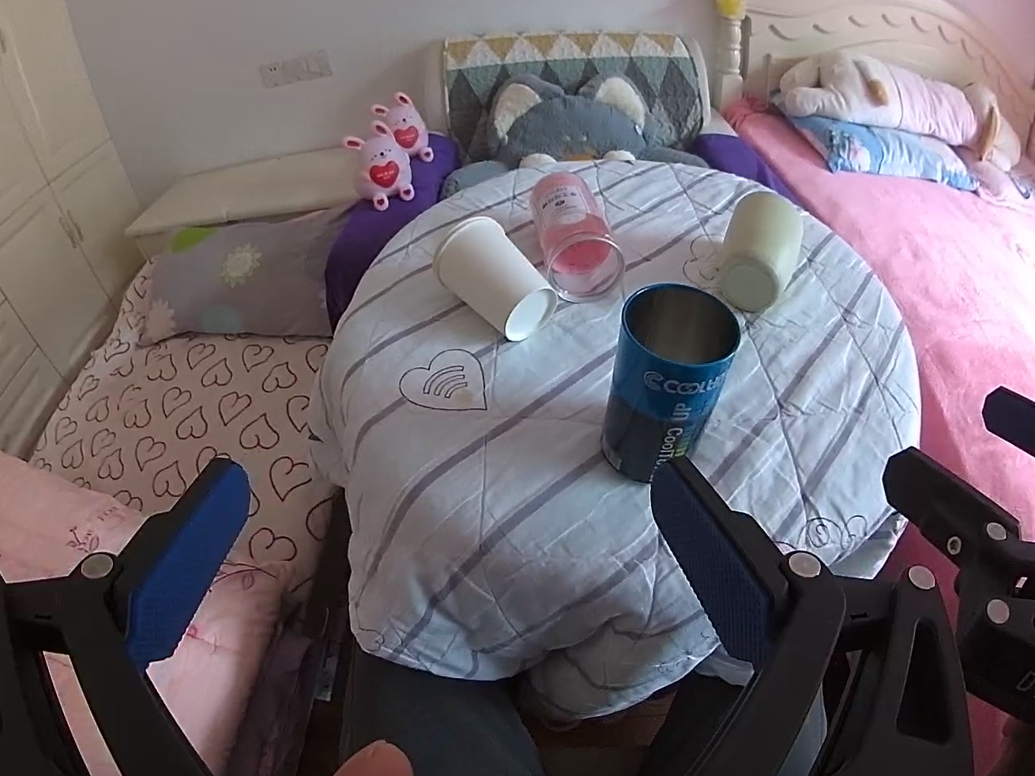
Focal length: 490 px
Moving straight at a fixed speed, which of the grey cat plush or the white paper cup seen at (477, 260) would take the camera more seconds to touch?

the grey cat plush

If someone viewed this photo upside down, would the white paper cup look higher than the grey cat plush to them?

yes

Is the claim 'the white paper cup is nearer the camera than the grey cat plush' true?

yes

